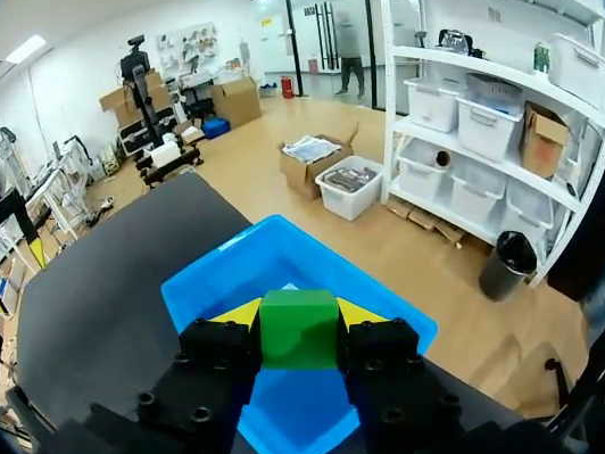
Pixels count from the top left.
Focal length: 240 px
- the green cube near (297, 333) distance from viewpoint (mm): 97
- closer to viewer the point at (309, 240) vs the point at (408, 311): point at (408, 311)
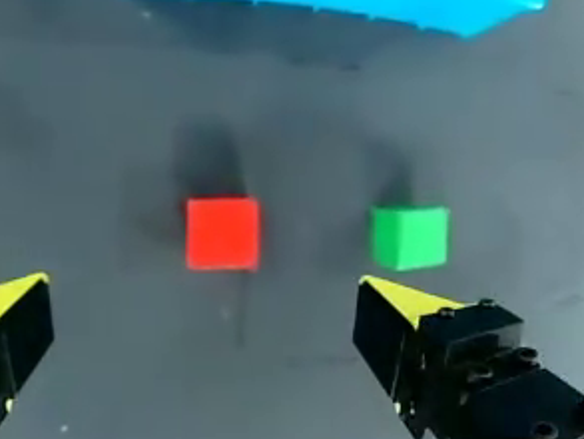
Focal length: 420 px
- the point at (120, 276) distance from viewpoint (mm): 196
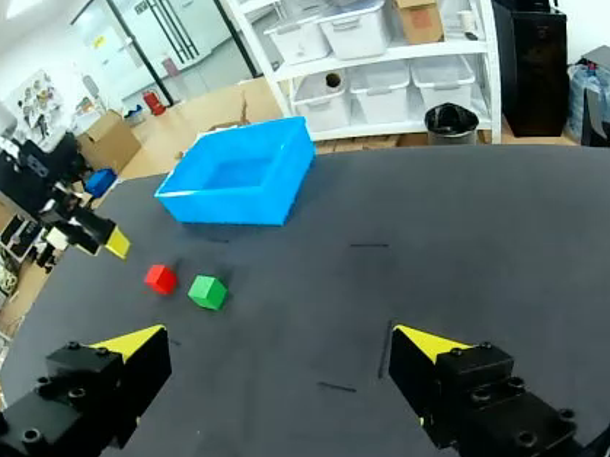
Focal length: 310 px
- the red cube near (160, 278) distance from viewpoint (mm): 395
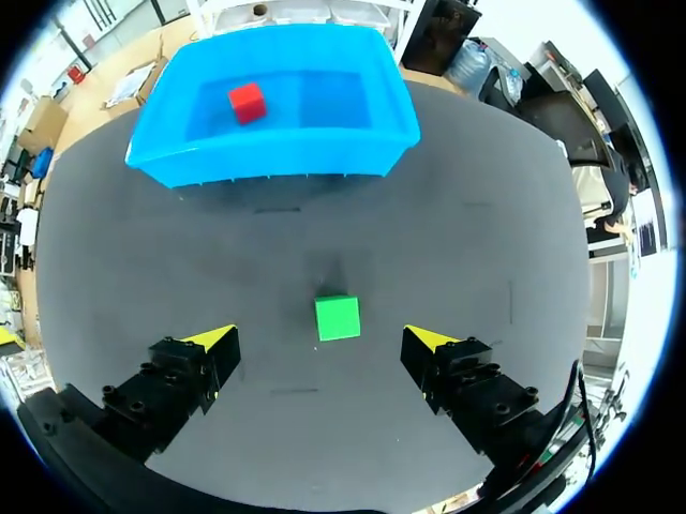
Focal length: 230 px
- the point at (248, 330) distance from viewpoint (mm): 170
